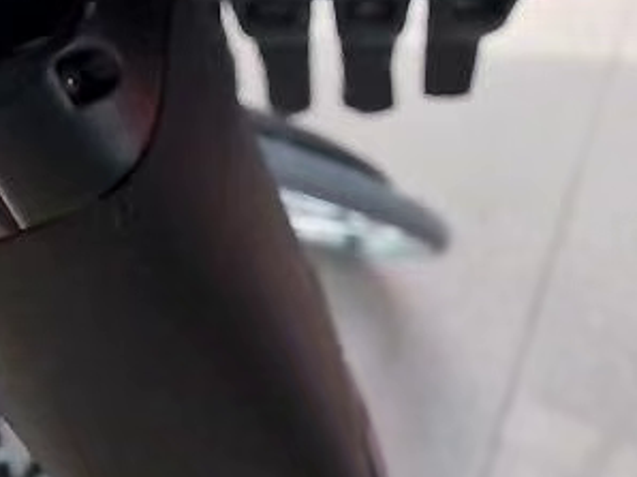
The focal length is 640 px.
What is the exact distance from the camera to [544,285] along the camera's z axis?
0.731 meters

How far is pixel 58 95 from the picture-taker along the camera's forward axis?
6.0 cm

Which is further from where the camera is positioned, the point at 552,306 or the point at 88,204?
the point at 552,306

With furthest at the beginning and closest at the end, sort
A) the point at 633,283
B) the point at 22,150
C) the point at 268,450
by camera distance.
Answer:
the point at 633,283, the point at 268,450, the point at 22,150

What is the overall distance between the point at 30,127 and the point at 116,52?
11mm

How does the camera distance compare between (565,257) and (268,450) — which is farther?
(565,257)

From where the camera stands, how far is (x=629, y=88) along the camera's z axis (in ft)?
2.354

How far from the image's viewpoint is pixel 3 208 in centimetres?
6.3

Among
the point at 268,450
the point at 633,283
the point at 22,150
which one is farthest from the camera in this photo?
the point at 633,283

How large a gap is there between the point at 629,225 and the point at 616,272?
50 millimetres

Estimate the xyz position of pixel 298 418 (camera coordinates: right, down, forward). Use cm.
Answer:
(-0.3, 2.4, 9.0)

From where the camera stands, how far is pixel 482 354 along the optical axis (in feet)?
2.521

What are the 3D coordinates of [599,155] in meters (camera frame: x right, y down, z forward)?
(0.308, -0.093, 0.723)

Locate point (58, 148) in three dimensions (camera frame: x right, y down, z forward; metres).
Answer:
(-0.026, -0.009, 0.062)

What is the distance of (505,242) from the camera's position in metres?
0.785

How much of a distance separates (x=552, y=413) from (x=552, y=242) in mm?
182

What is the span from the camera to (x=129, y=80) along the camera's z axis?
0.063 metres

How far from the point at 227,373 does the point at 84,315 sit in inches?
0.75

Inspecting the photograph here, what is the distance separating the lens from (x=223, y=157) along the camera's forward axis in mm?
74

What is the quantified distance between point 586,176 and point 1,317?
0.740m

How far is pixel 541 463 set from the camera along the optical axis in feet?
2.257
